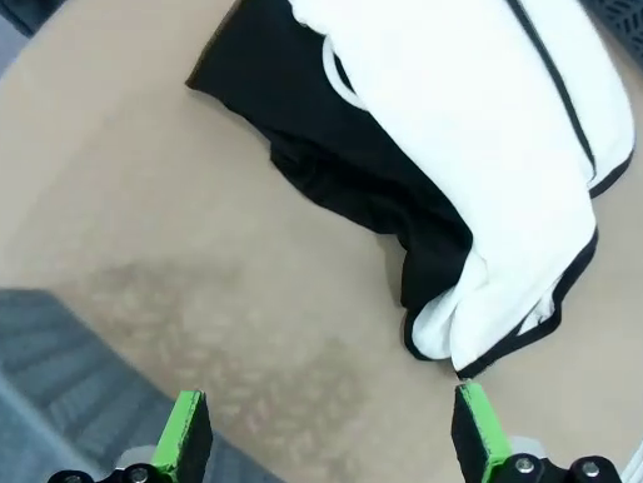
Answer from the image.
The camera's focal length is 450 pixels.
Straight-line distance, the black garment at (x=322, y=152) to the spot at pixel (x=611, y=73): 0.211 m.
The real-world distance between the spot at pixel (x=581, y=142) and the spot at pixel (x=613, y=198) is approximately 0.090 m.
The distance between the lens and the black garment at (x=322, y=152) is 0.246 m.
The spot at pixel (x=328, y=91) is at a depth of 0.231 m.
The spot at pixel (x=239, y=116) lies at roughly 0.268 m from the camera.
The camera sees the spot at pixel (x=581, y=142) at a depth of 0.249 m.
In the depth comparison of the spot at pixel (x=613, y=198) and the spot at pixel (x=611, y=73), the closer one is the spot at pixel (x=611, y=73).
